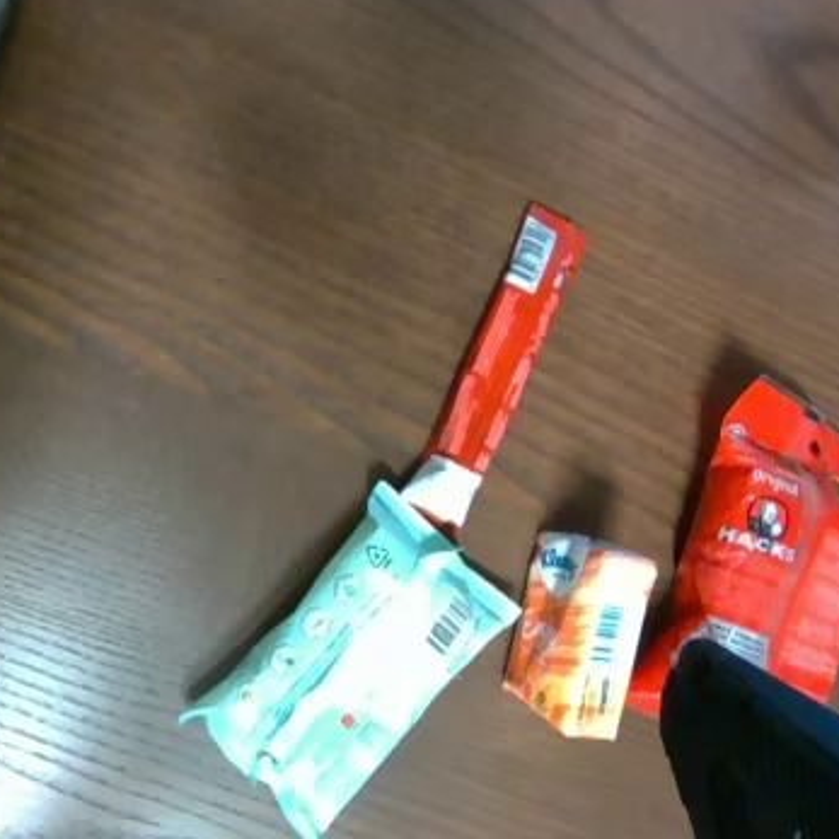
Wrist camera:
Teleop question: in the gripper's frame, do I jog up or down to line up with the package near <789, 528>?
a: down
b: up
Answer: a
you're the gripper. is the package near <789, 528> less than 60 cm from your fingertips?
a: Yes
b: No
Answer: a
